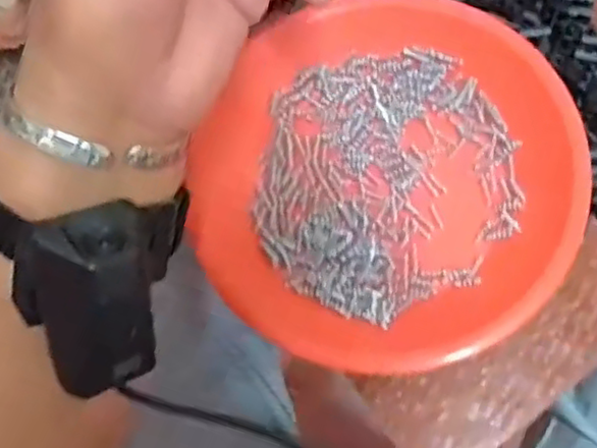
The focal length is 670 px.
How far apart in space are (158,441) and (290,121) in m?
0.198

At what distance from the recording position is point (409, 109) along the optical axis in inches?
14.04

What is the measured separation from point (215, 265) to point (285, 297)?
0.127ft

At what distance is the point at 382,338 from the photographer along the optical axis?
1.029 feet

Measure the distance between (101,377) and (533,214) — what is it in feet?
0.691

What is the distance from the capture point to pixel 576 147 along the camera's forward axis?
315mm

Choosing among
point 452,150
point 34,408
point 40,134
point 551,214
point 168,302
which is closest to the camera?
point 40,134

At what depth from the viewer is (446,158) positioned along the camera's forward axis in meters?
0.348

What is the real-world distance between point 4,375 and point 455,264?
0.664ft

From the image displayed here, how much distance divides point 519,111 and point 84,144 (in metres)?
0.220

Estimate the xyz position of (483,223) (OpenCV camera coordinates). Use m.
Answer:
(0.095, 0.000, 0.336)

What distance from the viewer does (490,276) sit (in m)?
0.322

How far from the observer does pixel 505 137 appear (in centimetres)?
34.3

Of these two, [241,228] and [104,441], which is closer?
[104,441]

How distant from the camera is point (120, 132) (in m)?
0.226

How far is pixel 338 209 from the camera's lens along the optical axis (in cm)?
34.8

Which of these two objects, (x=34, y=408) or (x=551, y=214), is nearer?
(x=34, y=408)

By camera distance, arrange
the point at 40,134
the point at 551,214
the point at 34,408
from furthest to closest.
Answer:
1. the point at 551,214
2. the point at 34,408
3. the point at 40,134

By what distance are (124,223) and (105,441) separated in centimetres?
13.4

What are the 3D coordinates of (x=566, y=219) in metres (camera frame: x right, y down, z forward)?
(0.129, -0.002, 0.309)

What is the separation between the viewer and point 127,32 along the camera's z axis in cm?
20.6

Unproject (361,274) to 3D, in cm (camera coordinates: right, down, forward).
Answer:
(3.2, 2.5, 33.1)
